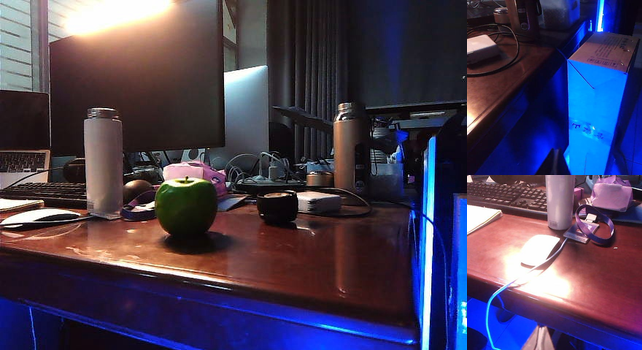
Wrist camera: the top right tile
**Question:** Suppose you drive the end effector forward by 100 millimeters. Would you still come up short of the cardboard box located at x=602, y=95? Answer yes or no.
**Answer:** yes

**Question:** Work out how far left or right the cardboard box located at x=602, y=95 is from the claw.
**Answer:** right 65 millimeters

